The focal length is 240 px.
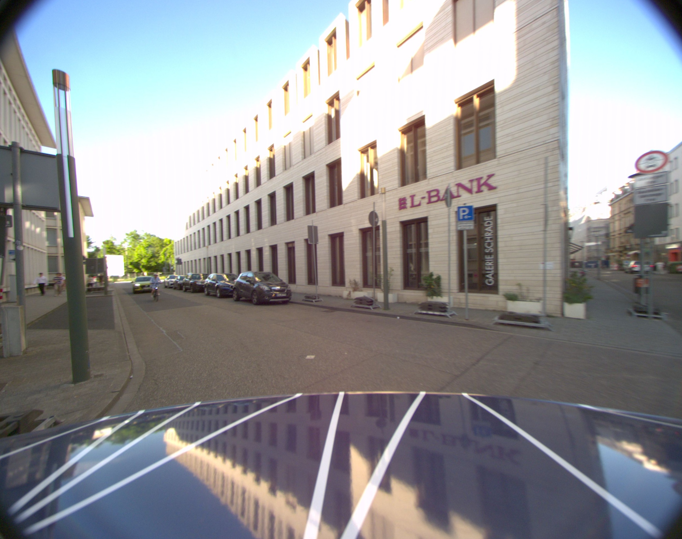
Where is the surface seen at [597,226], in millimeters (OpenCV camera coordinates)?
(70069, -12422, 65672)

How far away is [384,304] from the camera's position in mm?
8769

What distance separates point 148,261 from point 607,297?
82.4 metres

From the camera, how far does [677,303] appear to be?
9.95 m

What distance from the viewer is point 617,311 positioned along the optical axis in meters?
8.61

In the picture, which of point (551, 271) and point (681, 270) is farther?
point (681, 270)

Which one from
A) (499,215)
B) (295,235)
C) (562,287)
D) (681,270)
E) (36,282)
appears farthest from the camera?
(681,270)

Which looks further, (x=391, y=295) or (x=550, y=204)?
(x=391, y=295)

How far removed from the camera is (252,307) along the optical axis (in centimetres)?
1138

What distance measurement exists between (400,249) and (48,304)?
20757 millimetres

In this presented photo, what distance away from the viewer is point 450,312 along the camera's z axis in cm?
861

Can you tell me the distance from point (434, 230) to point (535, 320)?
14.1 feet

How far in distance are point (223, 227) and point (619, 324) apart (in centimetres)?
2959

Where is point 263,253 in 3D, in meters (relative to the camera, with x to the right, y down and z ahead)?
(-6.59, -1.55, 19.98)

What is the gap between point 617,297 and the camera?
40.2ft

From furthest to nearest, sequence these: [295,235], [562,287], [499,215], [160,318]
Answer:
[295,235] → [160,318] → [499,215] → [562,287]

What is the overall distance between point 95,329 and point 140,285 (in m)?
16.6

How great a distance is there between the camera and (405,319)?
7841 millimetres

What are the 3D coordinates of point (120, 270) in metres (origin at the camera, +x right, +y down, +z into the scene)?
(-53.15, -0.38, 57.26)

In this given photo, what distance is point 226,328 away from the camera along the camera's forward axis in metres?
7.25

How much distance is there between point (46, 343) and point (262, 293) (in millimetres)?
6296

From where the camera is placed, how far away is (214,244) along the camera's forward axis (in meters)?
29.5

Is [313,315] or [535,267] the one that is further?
[313,315]
